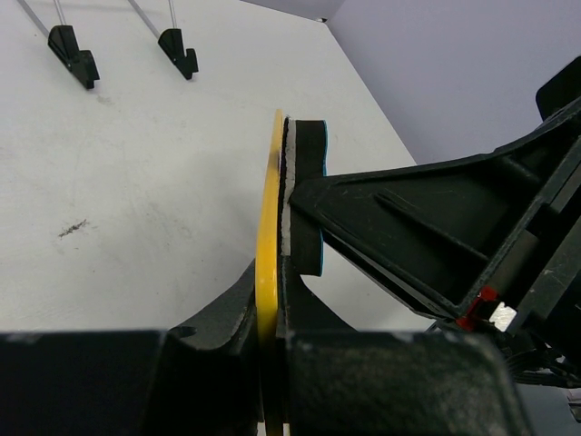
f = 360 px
camera-to-point (98, 156) distance (millimeters): 374
which farther point (565, 321) vs point (124, 104): point (124, 104)
point (98, 156) ↔ point (565, 321) distance (millimeters): 404
